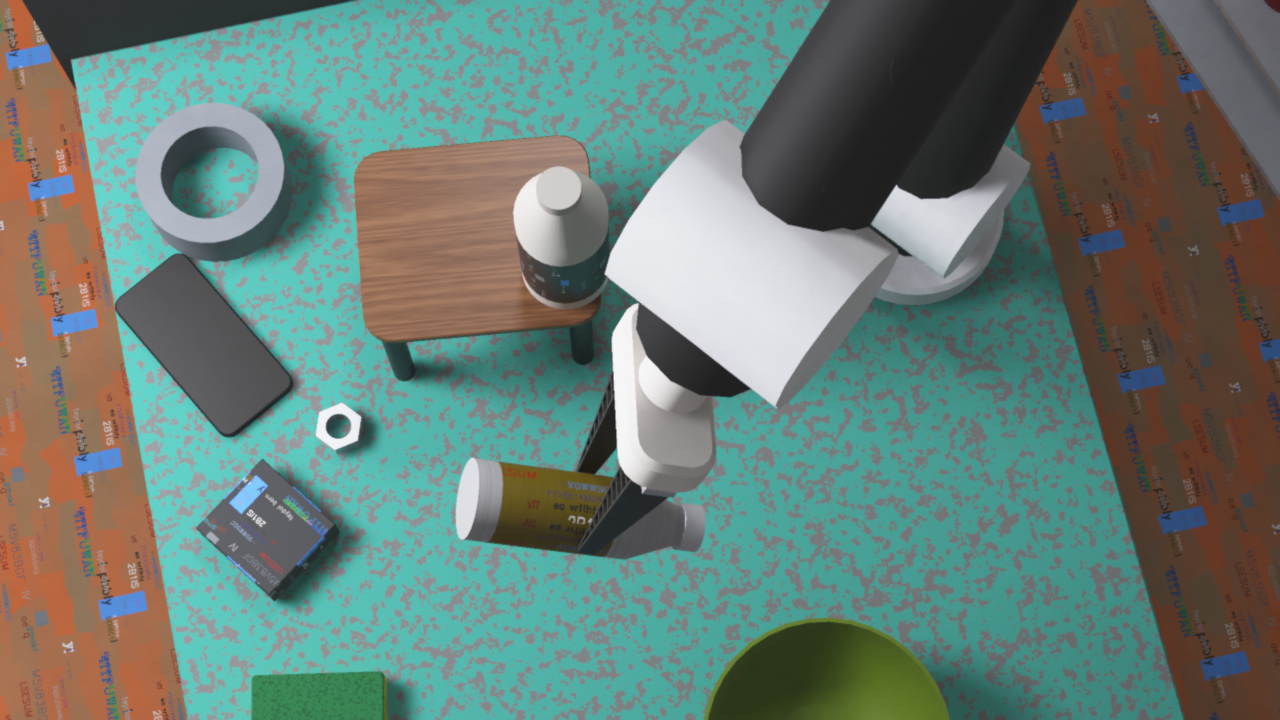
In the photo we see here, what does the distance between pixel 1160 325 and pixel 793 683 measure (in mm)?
989

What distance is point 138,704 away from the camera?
8.321 feet

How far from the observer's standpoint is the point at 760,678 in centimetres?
179.8

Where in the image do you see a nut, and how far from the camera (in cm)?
(333, 416), 186.6 cm

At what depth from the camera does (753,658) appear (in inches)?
70.06

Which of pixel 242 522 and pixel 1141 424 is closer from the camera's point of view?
pixel 242 522

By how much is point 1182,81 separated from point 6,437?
1.351 meters

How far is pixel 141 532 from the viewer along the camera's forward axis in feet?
8.482

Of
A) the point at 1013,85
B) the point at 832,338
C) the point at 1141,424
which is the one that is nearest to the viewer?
the point at 832,338

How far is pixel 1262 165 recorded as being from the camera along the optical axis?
2.685m

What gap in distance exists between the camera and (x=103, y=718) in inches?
99.70

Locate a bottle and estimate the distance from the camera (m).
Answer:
[563,237], 1.634 m

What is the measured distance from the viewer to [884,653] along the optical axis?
1782mm

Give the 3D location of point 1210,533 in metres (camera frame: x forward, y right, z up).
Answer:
(2.585, 0.606, -0.184)

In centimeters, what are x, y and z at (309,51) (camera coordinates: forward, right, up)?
(196.0, -26.6, 24.9)

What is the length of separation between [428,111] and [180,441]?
32.8cm

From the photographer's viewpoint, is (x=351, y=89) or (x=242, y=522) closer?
(x=242, y=522)

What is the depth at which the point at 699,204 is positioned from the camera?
1249 millimetres

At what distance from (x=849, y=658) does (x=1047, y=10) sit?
20.76 inches
